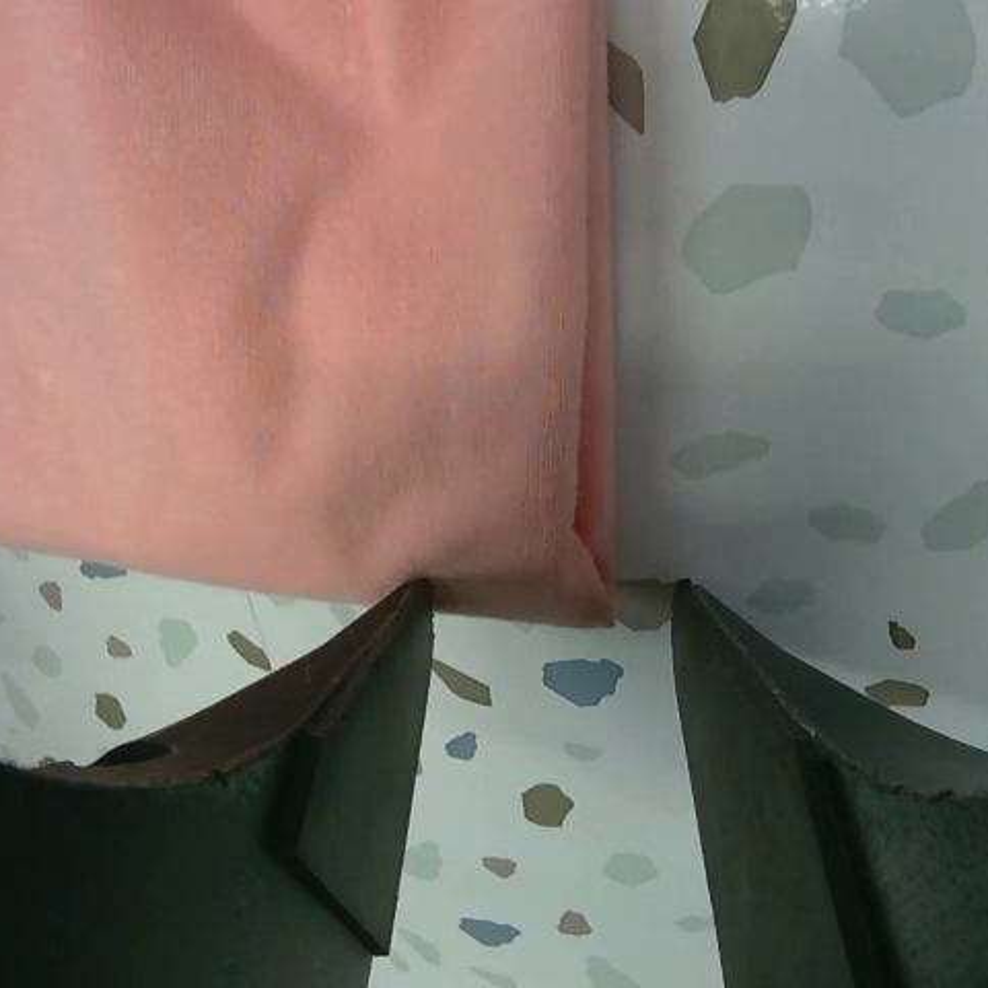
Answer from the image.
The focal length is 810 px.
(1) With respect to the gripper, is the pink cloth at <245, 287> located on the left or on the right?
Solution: Left
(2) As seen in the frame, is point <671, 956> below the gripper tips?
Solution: Yes
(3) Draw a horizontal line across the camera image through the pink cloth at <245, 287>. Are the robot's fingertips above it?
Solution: No
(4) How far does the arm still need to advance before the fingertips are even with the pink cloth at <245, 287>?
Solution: 2.4 cm
